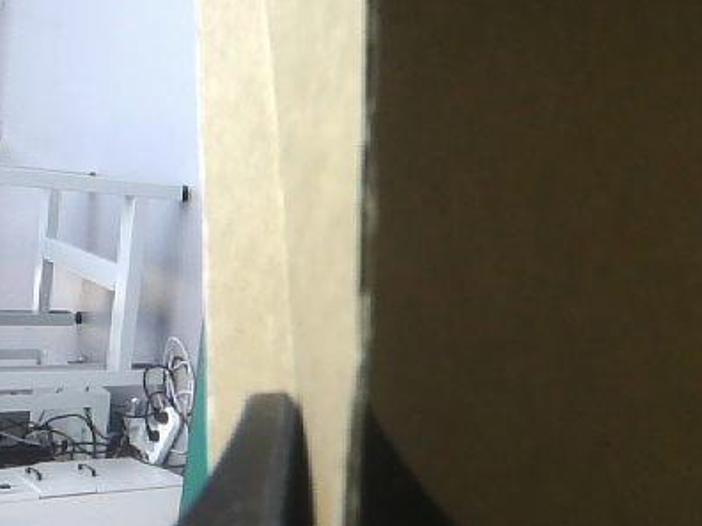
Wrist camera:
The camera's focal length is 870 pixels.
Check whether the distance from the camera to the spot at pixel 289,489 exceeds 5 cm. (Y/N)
Y
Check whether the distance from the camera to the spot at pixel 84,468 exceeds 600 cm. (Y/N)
N
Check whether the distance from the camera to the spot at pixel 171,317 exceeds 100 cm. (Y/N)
Y
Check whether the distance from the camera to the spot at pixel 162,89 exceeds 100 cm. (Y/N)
Y
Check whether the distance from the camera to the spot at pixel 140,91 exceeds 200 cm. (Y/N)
Y
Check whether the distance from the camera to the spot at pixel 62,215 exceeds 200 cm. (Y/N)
Y
